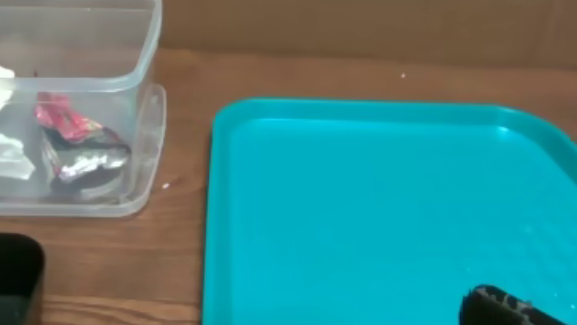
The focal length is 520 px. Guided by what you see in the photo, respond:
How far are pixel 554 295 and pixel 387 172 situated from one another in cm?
14.1

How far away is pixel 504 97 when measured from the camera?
1.861 ft

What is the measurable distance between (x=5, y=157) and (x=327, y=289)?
8.97 inches

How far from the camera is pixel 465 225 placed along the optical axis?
1.265ft

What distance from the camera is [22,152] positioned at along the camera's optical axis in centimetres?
32.6

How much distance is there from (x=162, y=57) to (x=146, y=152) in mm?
201

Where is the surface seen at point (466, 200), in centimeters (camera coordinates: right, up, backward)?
(13.2, -2.8, -41.0)

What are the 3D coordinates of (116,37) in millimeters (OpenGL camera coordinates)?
(-154, 112, -440)

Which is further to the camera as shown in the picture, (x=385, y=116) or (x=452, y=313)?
(x=385, y=116)

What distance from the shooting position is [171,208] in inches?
14.37

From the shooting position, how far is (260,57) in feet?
1.944

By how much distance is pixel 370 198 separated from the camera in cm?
39.8

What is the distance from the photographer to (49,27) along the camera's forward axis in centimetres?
42.7

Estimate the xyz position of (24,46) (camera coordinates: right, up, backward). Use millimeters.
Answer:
(-239, 105, -434)

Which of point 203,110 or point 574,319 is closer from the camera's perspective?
point 574,319

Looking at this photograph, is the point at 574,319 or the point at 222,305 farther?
the point at 574,319

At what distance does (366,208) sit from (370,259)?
5.1 cm

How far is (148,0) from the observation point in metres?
0.420

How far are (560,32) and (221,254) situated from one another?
50.3 cm

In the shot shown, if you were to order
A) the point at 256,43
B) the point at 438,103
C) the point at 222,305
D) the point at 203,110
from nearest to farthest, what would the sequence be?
the point at 222,305, the point at 203,110, the point at 438,103, the point at 256,43

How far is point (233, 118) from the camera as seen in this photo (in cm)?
46.1

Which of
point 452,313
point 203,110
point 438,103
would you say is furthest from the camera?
point 438,103

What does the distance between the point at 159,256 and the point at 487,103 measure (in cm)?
38.2
